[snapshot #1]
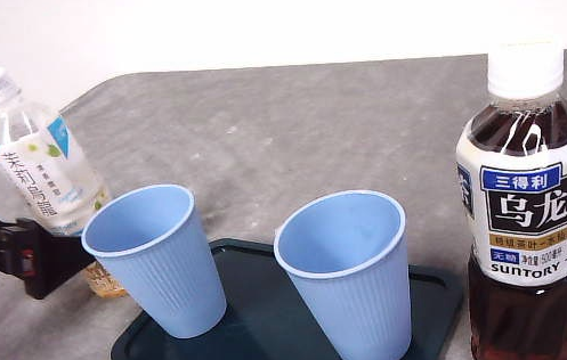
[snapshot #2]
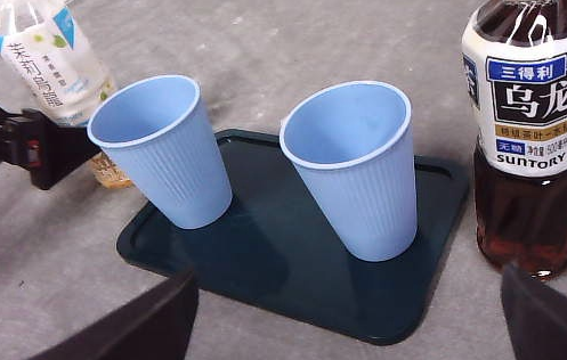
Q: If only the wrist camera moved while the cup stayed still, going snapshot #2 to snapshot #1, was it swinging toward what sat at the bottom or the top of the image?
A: the top
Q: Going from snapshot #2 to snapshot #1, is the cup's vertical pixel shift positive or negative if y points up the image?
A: negative
